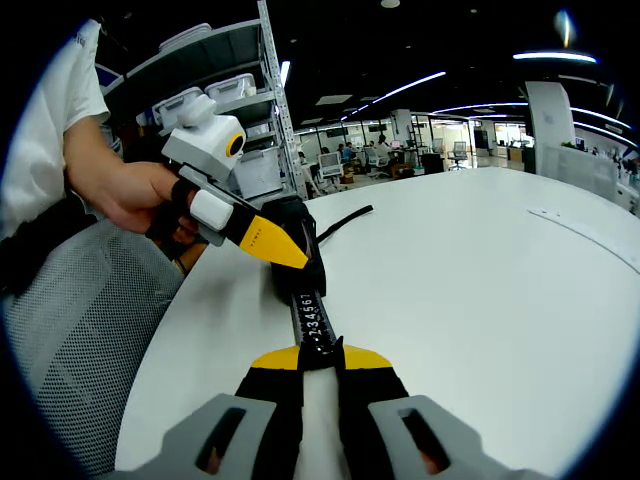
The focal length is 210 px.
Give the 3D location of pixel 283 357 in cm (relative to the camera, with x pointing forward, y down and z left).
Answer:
(9.0, 5.3, 1.9)

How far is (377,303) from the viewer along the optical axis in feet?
0.53

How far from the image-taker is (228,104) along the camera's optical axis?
29.95 inches

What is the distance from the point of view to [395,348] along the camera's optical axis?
0.389 ft

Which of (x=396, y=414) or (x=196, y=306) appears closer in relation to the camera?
(x=396, y=414)

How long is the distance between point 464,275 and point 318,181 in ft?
13.34

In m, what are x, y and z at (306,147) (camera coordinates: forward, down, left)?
(5.420, -2.767, 0.470)

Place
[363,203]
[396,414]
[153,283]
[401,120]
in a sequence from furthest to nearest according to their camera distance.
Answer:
[401,120], [363,203], [153,283], [396,414]

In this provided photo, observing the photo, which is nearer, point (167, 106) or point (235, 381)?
point (235, 381)

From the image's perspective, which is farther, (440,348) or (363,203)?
(363,203)

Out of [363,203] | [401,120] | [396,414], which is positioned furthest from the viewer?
[401,120]

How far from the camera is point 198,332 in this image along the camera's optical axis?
0.17 meters

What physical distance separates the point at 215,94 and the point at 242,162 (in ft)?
1.59

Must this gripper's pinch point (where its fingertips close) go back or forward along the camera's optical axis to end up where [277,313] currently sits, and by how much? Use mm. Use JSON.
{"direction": "forward", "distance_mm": 51}

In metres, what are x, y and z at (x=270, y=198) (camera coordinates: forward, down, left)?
(1.055, -0.251, 0.274)

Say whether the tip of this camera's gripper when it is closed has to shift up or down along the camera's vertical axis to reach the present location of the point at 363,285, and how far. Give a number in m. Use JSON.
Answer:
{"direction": "up", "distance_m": 0.027}

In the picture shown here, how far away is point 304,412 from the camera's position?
90mm

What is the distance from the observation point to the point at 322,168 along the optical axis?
12.659ft

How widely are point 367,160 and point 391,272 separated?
17.683ft

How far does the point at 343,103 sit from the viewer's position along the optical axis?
477.1 cm

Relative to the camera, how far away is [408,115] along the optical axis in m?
4.73

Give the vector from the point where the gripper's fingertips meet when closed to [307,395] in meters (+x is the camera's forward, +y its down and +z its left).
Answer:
(-0.025, 0.024, 0.013)

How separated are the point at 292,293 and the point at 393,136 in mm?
6016

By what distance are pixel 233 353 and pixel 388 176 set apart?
5132mm

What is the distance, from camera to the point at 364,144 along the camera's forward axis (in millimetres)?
5290

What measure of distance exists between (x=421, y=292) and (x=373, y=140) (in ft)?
19.86

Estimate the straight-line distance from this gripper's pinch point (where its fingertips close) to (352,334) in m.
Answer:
0.02
